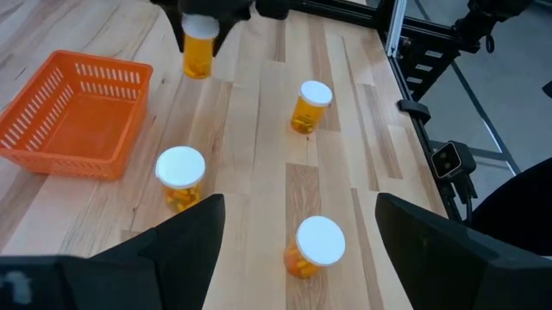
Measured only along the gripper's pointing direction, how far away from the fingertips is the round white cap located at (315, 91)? In the pointing direction, the distance still to close between the jaws and the round white cap located at (315, 91) is 0.288 m.
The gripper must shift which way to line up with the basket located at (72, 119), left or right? Measured against the claw, the basket lies left.
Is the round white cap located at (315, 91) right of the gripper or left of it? To line up with the round white cap located at (315, 91), the gripper must shift right.
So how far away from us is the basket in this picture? The range from the camera to the basket is 0.340 m.
